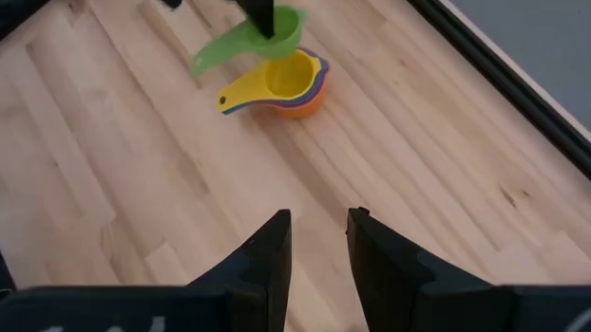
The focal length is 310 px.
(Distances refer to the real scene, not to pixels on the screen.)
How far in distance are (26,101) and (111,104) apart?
0.17m

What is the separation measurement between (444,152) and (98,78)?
0.54 m

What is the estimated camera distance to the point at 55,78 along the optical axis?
51.6cm

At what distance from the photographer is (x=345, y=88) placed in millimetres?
432

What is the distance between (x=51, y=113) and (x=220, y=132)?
30.4 cm

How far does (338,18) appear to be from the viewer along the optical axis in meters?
0.45

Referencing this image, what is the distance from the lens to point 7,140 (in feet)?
1.67

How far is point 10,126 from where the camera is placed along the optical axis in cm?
51.3

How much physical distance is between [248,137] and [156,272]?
0.761ft

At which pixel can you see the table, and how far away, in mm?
[371, 147], 412 mm

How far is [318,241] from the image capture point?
40.2 cm

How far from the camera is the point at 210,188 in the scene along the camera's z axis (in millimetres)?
438

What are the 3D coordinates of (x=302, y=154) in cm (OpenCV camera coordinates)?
(1.0, -1.6, 42.6)

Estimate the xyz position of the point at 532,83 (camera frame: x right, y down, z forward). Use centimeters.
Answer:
(29.8, -10.4, 38.5)

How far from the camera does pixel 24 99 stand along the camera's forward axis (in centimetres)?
51.9

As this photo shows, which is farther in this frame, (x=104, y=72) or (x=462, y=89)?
(x=104, y=72)

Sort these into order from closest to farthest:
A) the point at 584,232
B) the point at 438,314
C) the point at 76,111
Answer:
the point at 438,314 < the point at 584,232 < the point at 76,111

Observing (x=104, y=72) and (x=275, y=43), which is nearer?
(x=275, y=43)
